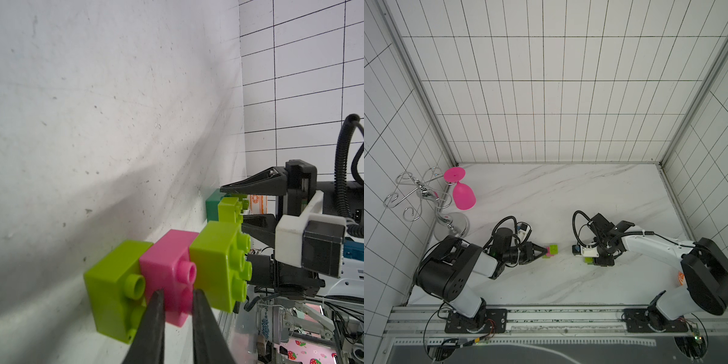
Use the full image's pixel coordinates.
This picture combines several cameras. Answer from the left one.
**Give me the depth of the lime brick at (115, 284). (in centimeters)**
Around 8.5 centimeters.

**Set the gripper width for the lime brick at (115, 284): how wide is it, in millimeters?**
27 millimeters, roughly.

